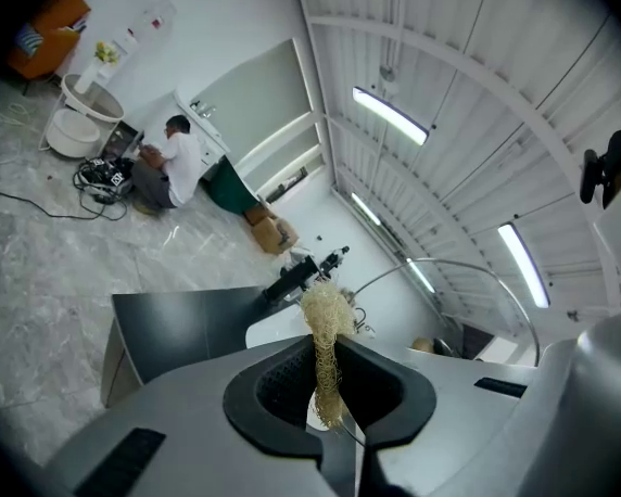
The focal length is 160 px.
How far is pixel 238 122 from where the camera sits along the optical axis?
7.307 feet

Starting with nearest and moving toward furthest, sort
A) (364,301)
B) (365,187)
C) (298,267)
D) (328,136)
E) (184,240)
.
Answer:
(298,267), (184,240), (328,136), (365,187), (364,301)

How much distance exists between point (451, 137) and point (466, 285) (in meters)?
3.101

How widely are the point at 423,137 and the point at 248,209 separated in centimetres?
319.2

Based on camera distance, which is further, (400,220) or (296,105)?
(400,220)

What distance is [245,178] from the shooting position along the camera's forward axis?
334.3 cm

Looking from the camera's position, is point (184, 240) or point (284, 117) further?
point (284, 117)

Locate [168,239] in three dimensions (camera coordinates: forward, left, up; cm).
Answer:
(119.9, 122.8, 8.8)

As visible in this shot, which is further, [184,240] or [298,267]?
[184,240]

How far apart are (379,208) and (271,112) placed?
10.720 ft

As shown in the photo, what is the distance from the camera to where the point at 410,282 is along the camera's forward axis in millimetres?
4474

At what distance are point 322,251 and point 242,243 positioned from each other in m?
2.962

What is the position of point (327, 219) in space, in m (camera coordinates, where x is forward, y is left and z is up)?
(5.234, -0.537, 0.931)

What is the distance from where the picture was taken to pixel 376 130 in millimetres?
2341

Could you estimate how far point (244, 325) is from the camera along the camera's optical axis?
1.029 ft

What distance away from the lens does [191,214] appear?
1753mm

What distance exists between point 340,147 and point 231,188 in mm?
2859

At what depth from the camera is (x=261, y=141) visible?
2.865 m

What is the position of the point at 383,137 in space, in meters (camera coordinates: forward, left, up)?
(2.066, -1.067, 1.682)

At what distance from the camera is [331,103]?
2559mm

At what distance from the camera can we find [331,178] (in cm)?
504.9

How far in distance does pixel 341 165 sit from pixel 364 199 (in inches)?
46.08

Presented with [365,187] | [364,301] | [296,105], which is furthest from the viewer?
[364,301]
